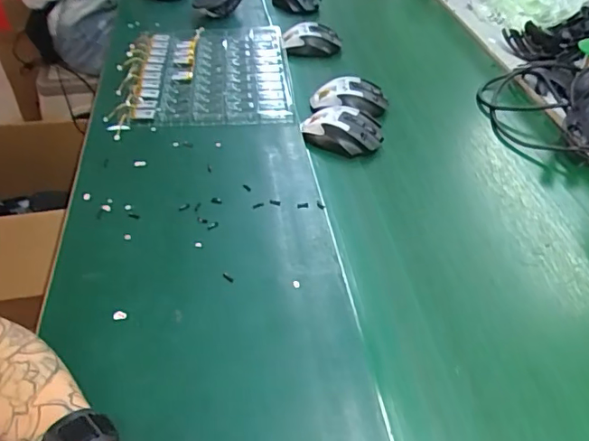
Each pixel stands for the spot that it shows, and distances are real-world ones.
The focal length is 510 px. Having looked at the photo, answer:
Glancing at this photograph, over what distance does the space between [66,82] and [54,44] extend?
10.2cm

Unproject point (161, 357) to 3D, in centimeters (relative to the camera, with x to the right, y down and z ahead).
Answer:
(-12.1, 12.4, 45.9)

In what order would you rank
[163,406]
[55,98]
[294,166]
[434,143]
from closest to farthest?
[163,406]
[294,166]
[434,143]
[55,98]

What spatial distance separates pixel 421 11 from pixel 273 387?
1.096m

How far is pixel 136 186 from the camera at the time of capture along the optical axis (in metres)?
0.623

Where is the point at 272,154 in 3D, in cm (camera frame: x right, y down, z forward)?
(-3.0, -8.9, 68.1)

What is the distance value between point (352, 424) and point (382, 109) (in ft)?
1.599

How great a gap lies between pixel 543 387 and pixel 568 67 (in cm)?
59.6

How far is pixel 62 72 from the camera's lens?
4.358ft

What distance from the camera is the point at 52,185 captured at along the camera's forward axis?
1.395 metres

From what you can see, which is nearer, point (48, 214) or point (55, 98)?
point (48, 214)

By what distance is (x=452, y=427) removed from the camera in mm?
425

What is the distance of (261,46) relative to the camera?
2.958ft

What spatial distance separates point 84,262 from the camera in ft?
1.723

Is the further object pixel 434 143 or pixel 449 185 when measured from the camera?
pixel 434 143

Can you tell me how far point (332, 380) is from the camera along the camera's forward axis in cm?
45.0

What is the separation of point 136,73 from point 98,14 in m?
0.542

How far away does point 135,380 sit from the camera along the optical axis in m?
0.439

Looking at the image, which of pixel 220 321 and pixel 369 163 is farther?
pixel 369 163

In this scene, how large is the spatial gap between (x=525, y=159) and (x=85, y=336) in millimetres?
615

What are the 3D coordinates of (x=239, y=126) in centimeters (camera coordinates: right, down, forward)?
(-7.8, -13.4, 72.7)

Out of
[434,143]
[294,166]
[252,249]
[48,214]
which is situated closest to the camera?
[252,249]

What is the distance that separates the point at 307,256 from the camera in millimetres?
551
